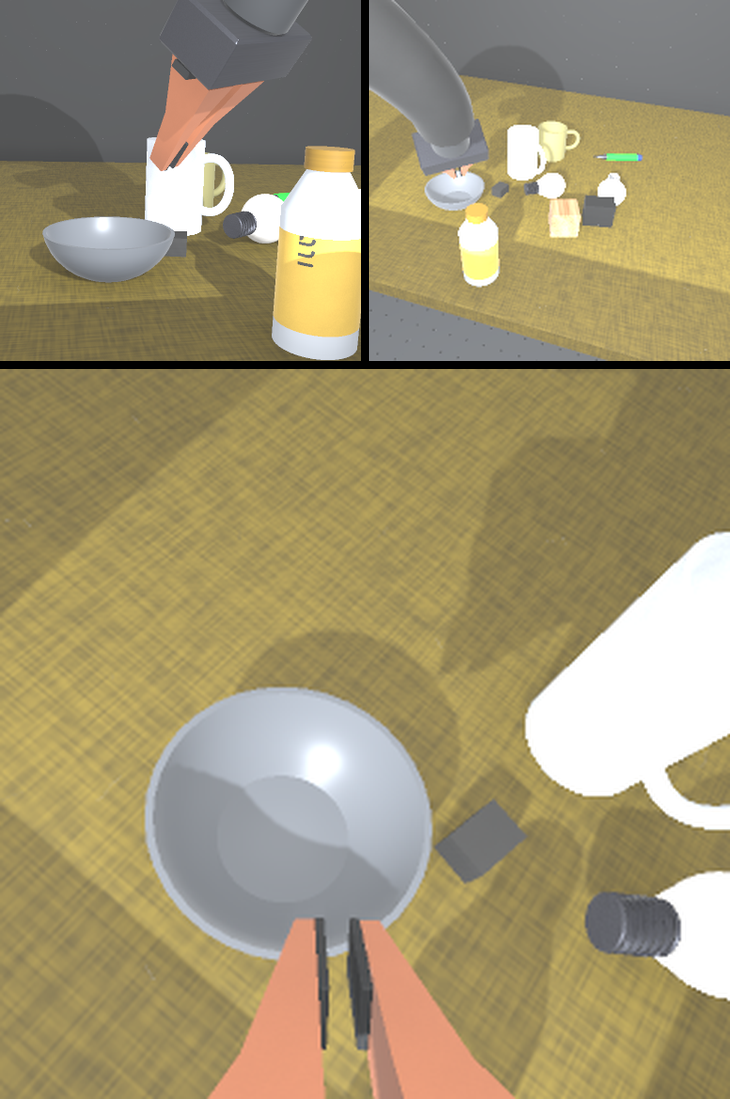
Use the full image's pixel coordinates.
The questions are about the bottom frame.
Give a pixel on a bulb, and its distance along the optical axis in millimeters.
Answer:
(708, 934), 222 millimeters

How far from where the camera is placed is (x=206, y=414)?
35.3cm

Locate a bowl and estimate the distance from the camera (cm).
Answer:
(286,820), 23.9 cm

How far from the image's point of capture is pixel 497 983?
233mm

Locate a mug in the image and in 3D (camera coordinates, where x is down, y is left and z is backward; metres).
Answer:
[695,681], at (-0.016, -0.117, -0.217)

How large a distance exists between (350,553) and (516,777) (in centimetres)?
15.7

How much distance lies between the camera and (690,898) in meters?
0.23

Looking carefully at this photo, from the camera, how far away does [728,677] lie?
0.686 feet

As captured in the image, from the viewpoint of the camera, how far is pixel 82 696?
0.804 ft

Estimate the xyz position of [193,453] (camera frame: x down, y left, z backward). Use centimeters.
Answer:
(-16.1, 10.6, -33.6)

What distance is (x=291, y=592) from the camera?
30.5 centimetres

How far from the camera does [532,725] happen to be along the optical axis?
297 millimetres

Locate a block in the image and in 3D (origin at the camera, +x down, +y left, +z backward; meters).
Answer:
[480, 840], at (0.051, -0.049, -0.243)

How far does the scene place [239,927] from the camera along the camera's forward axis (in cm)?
19.6

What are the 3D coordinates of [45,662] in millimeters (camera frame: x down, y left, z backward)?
(-32, 154, -248)
